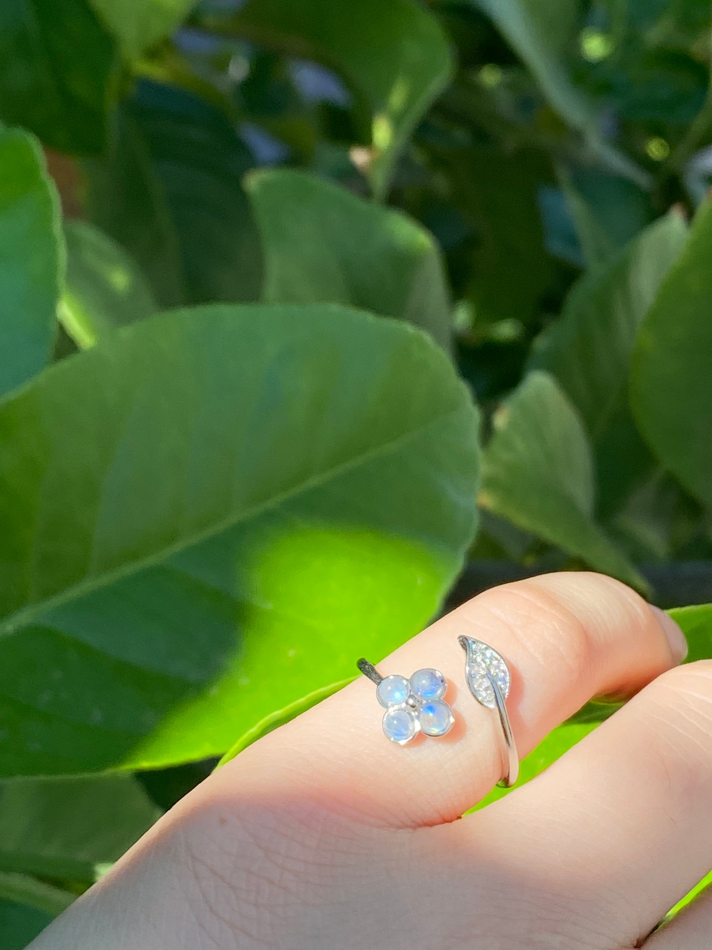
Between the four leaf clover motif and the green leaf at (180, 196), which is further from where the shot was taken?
the green leaf
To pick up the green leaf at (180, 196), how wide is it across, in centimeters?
~4.4 centimeters
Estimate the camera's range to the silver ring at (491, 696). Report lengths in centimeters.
~12.8 centimeters
